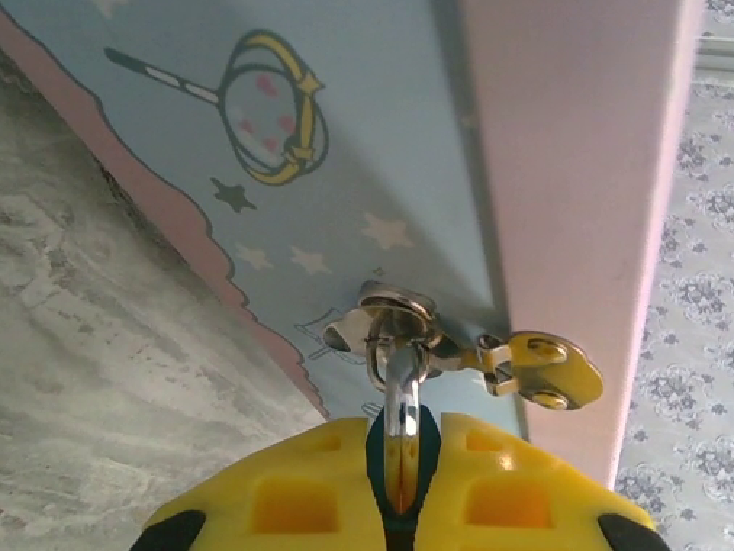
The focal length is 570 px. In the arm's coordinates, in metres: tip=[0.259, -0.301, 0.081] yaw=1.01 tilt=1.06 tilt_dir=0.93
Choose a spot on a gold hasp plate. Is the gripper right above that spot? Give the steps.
Gold hasp plate: pixel (546, 370)
Where the gripper would land: (129, 324)
Offset right in the image ~ 0.015 m
Offset up in the image ~ 0.013 m, ignoring height (the point only appears below the landing spot because of the viewpoint)
Image right, in the arm's axes = (cos(yaw), sin(yaw)) = (cos(1.01), sin(1.01)) = (0.532, 0.847)
Image up, in the arm's axes = (-sin(yaw), cos(yaw)) = (-0.847, 0.532)
Move = offset right * image right + offset up * image up = 0.015 * (0.532, 0.847) + 0.013 * (-0.847, 0.532) = (-0.003, 0.020) m
Goal = tip + move = (0.259, -0.301) + (-0.003, 0.020) = (0.256, -0.281) m
Distance to move = sqrt((-0.003)**2 + 0.020**2) = 0.02022 m
Lined up (within 0.02 m)? 0.02022 >= 0.02, so no
